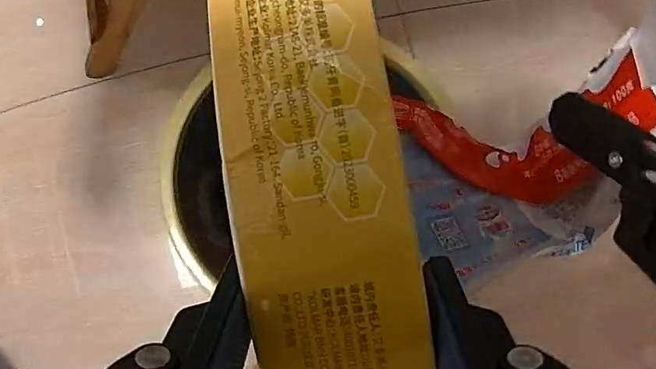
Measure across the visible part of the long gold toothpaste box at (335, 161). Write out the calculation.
Physical size ≈ 4.0 cm
Endpoints: (223, 179), (400, 151)
Size in the image = √((400 - 223)² + (179 - 151)²) = 179 px
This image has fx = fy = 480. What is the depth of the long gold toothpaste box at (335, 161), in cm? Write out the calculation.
Distance from the camera = focal length · physical size / size in the image = 480 · 4.0 / 179 = 10.7 cm
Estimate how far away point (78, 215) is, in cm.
63.9
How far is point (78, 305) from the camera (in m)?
0.623
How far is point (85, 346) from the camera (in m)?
0.617
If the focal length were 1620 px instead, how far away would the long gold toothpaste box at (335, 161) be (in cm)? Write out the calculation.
Distance from the camera = focal length · physical size / size in the image = 1620 · 4.0 / 179 = 36.2 cm
